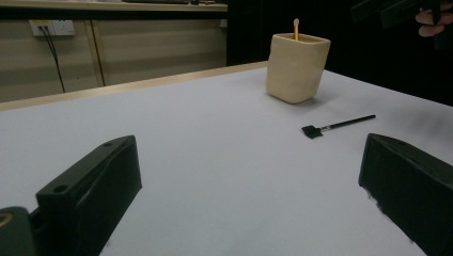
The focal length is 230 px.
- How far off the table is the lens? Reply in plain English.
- The camera is at 0.172 metres.
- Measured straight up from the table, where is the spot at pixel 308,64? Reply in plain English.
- Its height is 0.077 metres.
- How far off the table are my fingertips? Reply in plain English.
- I'd estimate 0.108 metres.
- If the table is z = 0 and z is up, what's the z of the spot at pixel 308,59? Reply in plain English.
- Its height is 0.085 metres.
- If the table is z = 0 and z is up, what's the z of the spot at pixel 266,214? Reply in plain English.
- It's 0.000 metres up.
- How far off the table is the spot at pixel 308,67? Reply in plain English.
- Its height is 0.070 metres.
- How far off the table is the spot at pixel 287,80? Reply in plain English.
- It's 0.044 metres up.
